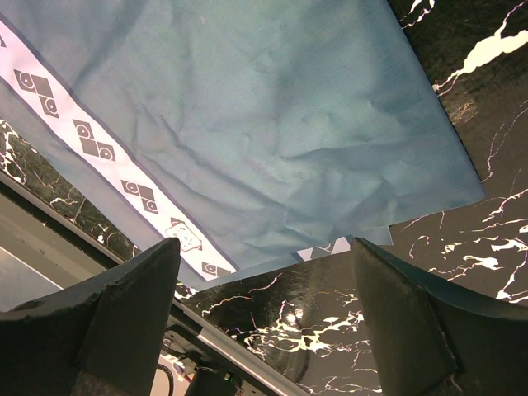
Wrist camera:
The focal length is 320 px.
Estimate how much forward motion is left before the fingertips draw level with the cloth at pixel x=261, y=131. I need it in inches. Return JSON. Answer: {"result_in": 3.4}
